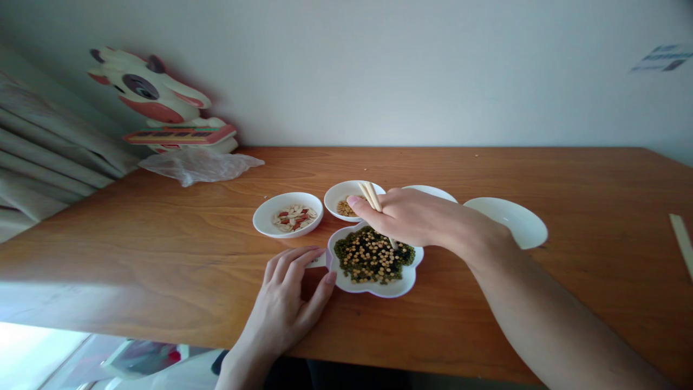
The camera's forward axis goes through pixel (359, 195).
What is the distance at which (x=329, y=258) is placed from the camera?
0.248 m

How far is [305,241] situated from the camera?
310mm

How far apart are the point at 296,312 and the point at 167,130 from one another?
72.9 centimetres

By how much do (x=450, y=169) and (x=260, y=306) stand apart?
512 mm

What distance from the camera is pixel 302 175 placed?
453mm

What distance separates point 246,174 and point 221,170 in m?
0.058

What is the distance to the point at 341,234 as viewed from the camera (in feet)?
0.981

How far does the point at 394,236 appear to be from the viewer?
0.519 feet

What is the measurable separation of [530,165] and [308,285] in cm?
63.0

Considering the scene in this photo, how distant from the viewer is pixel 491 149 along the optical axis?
1.700 ft

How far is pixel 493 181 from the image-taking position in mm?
406

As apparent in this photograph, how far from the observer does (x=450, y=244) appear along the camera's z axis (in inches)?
5.55

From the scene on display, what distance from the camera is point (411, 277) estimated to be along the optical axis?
0.749 ft

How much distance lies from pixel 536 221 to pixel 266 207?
0.444m

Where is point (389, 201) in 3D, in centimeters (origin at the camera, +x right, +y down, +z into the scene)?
(3.1, 0.8, 17.3)

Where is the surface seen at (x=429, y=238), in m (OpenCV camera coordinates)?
(0.062, 0.050, 0.148)

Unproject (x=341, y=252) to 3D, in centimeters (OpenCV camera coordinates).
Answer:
(-2.9, 12.4, 27.8)
